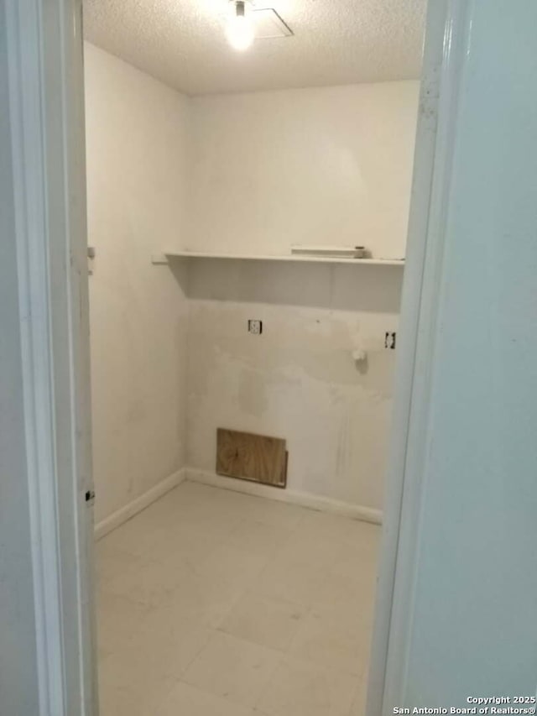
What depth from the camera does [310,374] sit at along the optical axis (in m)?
3.12

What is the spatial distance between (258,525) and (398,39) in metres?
2.59

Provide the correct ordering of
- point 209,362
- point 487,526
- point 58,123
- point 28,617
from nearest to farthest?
1. point 487,526
2. point 58,123
3. point 28,617
4. point 209,362

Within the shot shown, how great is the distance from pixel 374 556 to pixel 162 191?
7.92 feet

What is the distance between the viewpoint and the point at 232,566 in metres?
2.58

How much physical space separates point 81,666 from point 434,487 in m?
1.05

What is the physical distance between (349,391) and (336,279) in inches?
26.8

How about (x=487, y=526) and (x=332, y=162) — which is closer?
(x=487, y=526)

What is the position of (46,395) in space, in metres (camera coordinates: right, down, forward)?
(-0.48, 0.08, 1.07)

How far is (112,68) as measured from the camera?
248cm

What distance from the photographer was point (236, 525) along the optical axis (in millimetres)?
2988

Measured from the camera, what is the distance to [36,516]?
1.14 meters

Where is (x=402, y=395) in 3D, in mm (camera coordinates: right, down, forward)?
(215, 61, 797)

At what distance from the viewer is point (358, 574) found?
255 centimetres

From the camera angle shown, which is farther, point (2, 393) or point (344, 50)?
point (344, 50)

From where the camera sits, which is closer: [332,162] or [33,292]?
[33,292]

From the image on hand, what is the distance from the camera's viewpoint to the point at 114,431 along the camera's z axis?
2809mm

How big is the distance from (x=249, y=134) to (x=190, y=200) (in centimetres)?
55

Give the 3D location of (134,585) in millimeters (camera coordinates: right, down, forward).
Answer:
(-643, 1092, 2387)

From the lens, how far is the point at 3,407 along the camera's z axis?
1118 mm

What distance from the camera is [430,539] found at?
0.78 meters

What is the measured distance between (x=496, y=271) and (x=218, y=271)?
8.84 ft

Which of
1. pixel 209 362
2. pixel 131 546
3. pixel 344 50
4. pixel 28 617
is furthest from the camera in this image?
pixel 209 362
